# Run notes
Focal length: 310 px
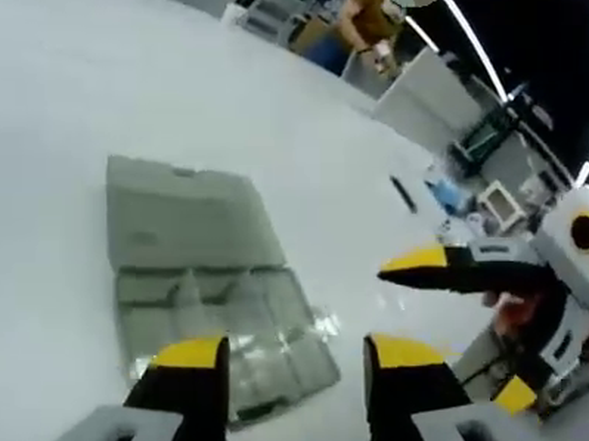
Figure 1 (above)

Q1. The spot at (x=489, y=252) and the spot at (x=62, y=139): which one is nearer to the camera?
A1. The spot at (x=489, y=252)

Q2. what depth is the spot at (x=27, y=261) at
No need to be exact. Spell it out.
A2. One hundred seventy-nine millimetres

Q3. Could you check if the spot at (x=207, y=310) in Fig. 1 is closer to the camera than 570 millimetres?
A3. Yes

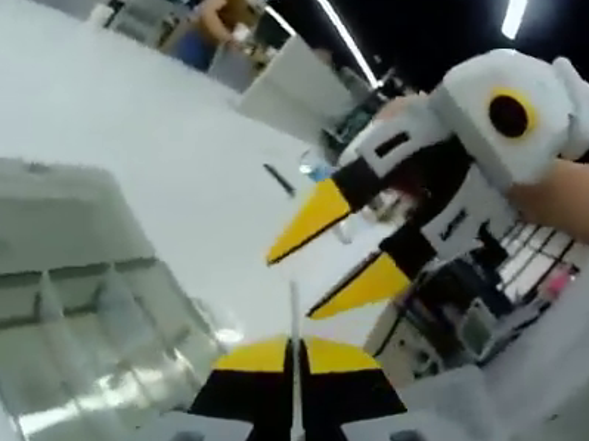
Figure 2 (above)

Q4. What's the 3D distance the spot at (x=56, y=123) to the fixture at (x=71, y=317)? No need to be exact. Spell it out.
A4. Two hundred eighty-five millimetres

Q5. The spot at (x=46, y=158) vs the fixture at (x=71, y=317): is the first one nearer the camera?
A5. No

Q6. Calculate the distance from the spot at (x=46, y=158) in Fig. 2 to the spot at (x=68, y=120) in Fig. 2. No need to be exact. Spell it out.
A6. One hundred eight millimetres

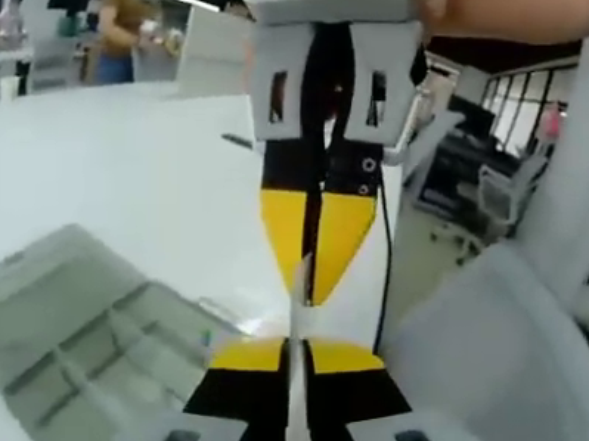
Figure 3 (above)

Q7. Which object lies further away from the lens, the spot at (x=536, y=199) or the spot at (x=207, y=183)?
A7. The spot at (x=536, y=199)

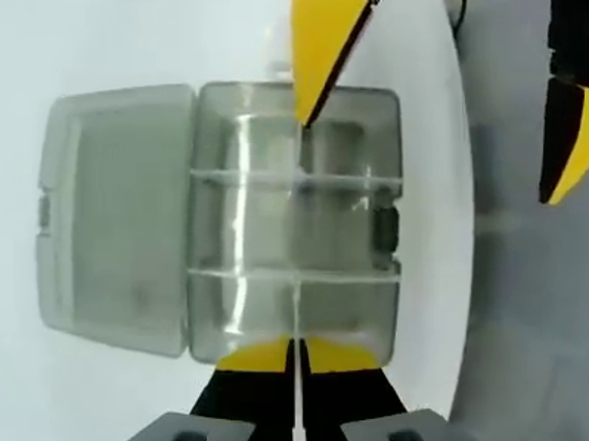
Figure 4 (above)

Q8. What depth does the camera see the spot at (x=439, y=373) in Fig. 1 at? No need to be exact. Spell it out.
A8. Seventy-four millimetres

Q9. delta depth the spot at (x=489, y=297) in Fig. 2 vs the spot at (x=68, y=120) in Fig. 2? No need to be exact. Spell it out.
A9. Two thousand one hundred two millimetres

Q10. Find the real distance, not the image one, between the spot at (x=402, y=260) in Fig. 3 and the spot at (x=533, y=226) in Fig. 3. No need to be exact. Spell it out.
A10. One thousand one hundred eighty-nine millimetres

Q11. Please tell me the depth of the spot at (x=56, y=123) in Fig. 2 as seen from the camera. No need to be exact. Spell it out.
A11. Three hundred fourteen millimetres

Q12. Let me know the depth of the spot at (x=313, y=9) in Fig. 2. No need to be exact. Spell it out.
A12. Three thousand nine hundred forty-six millimetres

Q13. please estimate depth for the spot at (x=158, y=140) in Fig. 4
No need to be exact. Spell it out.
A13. One hundred eighty-eight millimetres

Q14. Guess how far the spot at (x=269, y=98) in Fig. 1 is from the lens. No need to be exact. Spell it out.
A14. Six hundred sixty-nine millimetres

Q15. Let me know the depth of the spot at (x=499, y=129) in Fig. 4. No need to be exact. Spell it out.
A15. Two hundred fourteen millimetres

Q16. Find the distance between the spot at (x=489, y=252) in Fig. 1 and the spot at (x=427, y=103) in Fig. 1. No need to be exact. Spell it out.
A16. One thousand two hundred forty-nine millimetres

